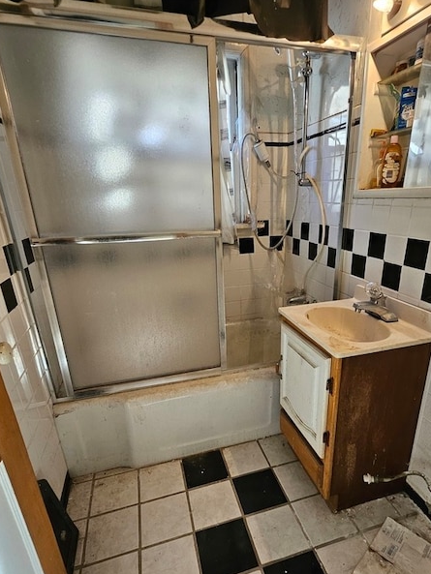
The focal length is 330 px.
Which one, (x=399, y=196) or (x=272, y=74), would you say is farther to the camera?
(x=272, y=74)

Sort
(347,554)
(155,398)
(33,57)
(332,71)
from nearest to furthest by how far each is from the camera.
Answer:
1. (347,554)
2. (33,57)
3. (155,398)
4. (332,71)

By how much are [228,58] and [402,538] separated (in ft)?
8.74

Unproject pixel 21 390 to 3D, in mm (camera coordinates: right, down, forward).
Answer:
(-686, 379, 1189)

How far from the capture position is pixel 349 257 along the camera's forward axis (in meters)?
1.70

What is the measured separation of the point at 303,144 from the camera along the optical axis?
2.03 metres

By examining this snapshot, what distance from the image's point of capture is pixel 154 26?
134 cm

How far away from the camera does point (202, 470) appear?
1.55m

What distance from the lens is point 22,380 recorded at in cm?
122

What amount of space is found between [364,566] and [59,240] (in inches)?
67.1

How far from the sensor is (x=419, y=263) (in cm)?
125

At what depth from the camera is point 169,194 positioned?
148cm

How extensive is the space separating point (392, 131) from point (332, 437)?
1287mm

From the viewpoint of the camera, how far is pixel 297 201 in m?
2.27

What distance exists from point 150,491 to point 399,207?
5.45 ft

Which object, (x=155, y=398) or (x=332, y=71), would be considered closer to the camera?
(x=155, y=398)

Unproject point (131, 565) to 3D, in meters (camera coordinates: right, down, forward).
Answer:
(-0.32, 1.06, 1.14)

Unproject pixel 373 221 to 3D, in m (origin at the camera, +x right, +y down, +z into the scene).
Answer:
(0.72, -0.29, 1.50)

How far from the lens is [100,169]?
4.58 ft

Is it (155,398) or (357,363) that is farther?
(155,398)

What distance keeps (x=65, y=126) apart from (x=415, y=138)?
4.39 feet

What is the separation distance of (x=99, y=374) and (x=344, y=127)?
5.55 ft

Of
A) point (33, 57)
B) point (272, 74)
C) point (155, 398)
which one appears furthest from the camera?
point (272, 74)
